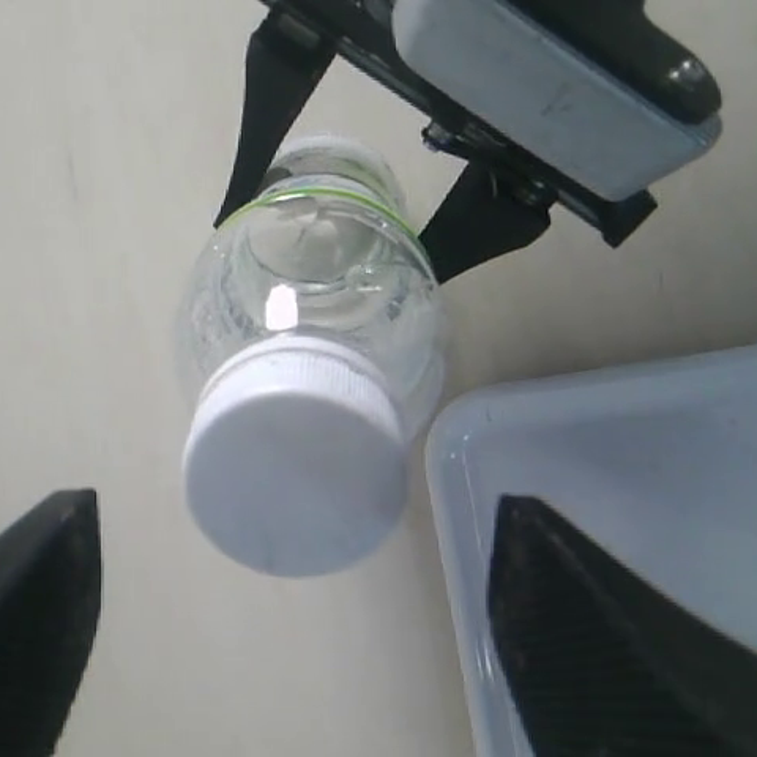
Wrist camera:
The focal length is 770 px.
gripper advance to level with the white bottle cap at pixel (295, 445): 9 millimeters
